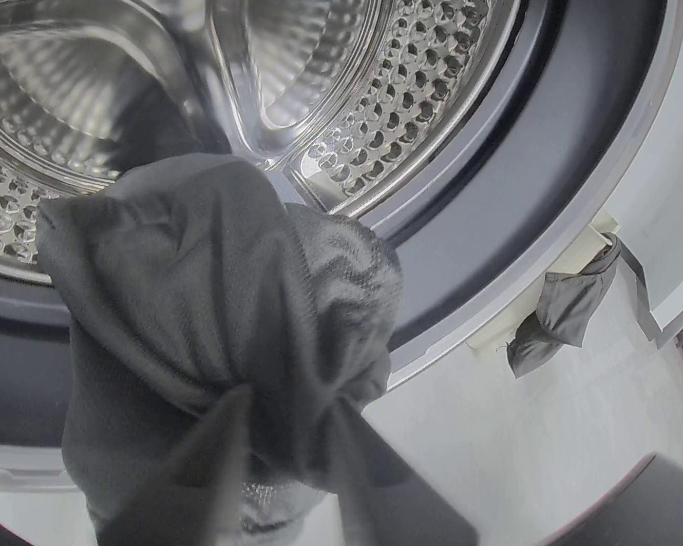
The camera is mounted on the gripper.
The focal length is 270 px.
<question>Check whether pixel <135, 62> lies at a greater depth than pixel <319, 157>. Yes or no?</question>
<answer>No.</answer>
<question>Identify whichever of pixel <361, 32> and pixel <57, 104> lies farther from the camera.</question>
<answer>Pixel <361, 32>.</answer>
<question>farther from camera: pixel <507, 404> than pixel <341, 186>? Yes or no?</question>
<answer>Yes.</answer>
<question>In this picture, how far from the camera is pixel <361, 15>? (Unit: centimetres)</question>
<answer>About 24.4 cm.</answer>
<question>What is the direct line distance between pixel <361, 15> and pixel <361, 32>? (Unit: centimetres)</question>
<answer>About 2.3 cm.</answer>
